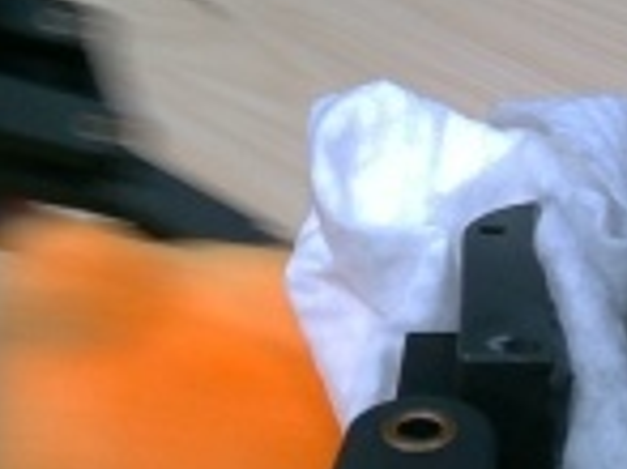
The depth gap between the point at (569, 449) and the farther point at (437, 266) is 2.9 cm.
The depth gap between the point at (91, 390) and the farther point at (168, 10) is 31.2 cm.
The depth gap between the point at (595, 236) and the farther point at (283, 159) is 24.5 cm.
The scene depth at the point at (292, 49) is 39.4 cm.
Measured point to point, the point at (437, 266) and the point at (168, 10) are 34.6 cm apart.
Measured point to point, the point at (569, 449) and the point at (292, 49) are 33.0 cm apart.
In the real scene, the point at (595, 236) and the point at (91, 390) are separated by 6.2 cm, point to point.
